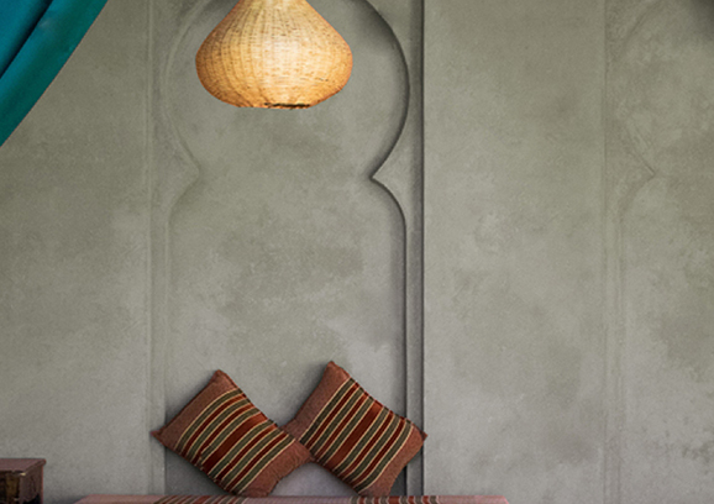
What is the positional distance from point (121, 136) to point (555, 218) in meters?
2.56

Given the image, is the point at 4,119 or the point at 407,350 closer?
the point at 4,119

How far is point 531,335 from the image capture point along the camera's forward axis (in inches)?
233

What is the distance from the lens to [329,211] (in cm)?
613

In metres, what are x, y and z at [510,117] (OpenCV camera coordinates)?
(0.88, -0.77, 5.99)

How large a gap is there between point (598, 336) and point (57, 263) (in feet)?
10.4

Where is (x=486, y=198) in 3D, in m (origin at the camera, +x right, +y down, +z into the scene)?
(0.74, -0.31, 5.96)

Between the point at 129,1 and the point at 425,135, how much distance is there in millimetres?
1909

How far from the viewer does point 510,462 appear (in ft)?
19.3

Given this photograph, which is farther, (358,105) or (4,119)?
(358,105)

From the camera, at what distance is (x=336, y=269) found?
6.12 meters

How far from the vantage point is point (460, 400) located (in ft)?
19.4

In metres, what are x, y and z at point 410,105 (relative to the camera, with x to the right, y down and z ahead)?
(0.31, -0.86, 6.10)

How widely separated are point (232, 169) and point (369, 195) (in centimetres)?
83

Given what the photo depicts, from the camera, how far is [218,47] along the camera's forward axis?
13.1 feet

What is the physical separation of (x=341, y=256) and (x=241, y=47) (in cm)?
235

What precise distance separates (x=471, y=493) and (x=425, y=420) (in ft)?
1.61

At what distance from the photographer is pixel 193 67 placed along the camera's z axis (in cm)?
609

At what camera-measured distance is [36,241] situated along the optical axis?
597 centimetres

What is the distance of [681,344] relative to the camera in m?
6.17

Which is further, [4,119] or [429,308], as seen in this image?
[429,308]
